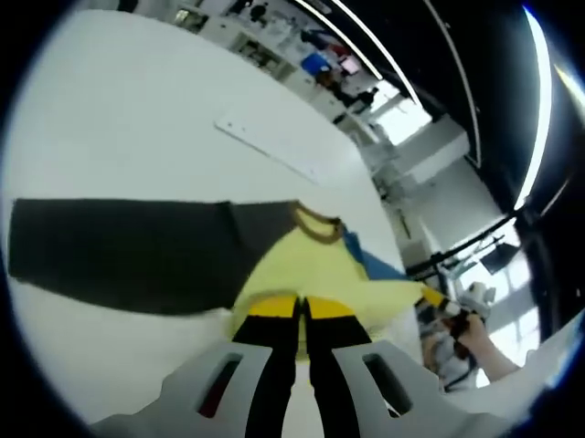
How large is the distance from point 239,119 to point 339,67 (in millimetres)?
5238

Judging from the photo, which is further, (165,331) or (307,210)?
(307,210)

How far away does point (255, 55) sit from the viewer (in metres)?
3.07

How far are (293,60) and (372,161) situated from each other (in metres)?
1.54

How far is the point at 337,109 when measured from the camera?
83.12 inches

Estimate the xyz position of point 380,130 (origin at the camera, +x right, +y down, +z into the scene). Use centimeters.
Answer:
(176.9, -185.5, 372.0)

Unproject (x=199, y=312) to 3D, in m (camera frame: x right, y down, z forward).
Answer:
(-0.102, 0.100, 0.160)

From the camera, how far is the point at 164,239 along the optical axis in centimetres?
16.9

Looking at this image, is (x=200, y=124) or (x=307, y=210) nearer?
(x=200, y=124)

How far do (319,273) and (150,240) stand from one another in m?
0.26

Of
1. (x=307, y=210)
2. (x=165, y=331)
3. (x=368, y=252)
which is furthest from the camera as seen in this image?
(x=368, y=252)

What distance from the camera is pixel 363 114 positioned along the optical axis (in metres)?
3.06

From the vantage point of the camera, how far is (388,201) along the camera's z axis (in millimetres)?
3311

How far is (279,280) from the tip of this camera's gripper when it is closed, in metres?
0.14

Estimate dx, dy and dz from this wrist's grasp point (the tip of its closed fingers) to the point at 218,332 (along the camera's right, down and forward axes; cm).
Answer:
(-8.3, 7.3, 3.7)

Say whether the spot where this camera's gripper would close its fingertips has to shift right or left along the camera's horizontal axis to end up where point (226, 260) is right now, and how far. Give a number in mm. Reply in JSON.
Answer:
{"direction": "left", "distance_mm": 84}

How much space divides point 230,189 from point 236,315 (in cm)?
17.6

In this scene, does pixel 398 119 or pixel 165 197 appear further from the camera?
pixel 398 119

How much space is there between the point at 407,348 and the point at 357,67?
5498 mm

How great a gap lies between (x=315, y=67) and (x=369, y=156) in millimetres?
1243

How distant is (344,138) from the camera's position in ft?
3.27

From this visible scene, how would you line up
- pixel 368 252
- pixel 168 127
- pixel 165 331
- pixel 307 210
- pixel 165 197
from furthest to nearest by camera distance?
1. pixel 368 252
2. pixel 307 210
3. pixel 168 127
4. pixel 165 197
5. pixel 165 331

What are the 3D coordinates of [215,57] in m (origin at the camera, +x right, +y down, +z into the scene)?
(-0.300, -0.554, 0.469)

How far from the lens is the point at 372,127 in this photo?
149.72 inches

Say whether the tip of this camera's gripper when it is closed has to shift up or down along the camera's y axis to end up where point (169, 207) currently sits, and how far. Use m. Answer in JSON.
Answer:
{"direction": "up", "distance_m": 0.058}

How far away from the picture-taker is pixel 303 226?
346 millimetres

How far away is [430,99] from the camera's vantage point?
11.784 ft
